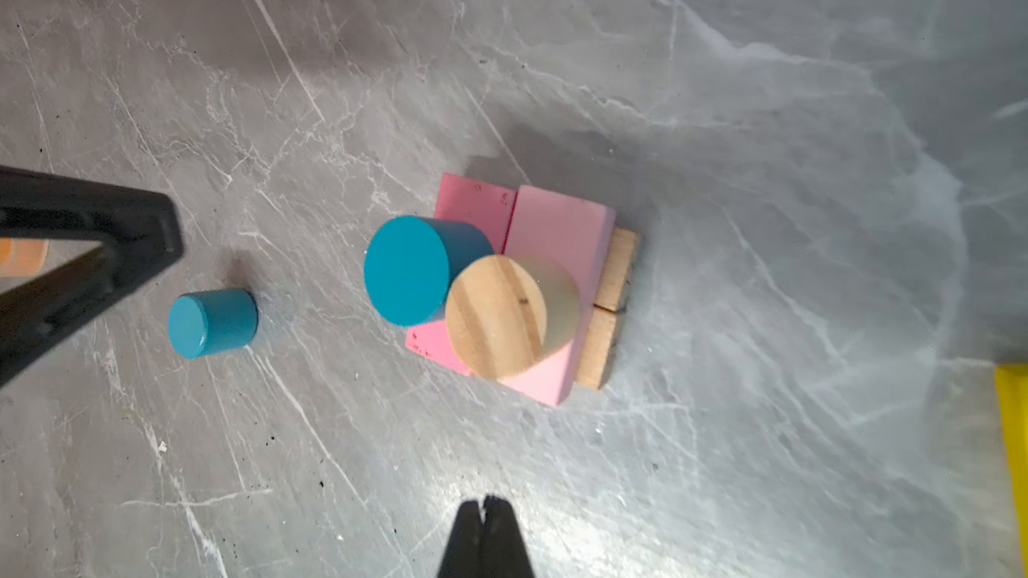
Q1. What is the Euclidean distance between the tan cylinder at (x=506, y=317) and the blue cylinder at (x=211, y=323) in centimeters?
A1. 17.0 cm

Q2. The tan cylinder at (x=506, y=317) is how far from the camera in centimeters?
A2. 13.1 cm

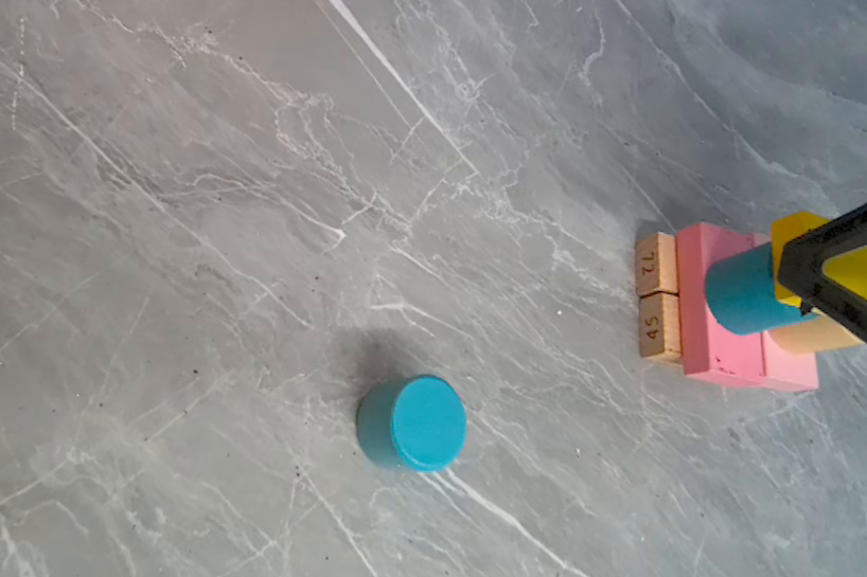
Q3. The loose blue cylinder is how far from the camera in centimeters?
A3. 23.2 cm

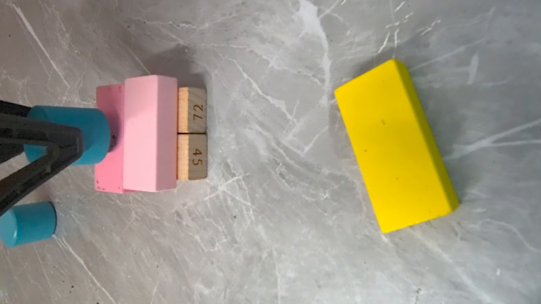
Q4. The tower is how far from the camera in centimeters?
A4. 20.8 cm

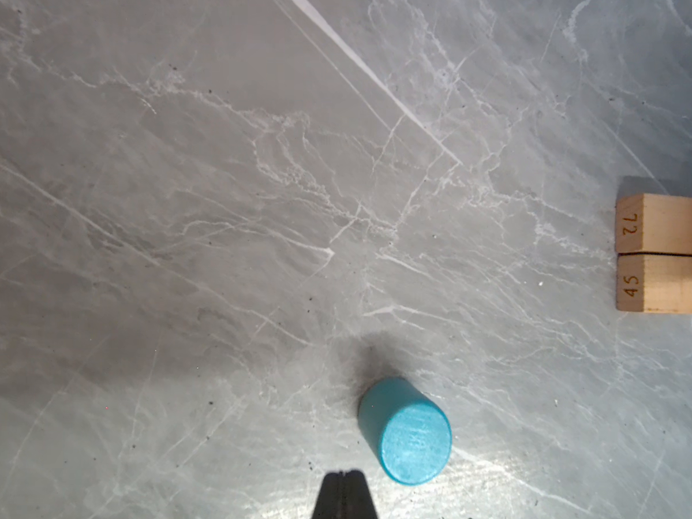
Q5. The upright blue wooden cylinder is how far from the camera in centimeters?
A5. 13.7 cm

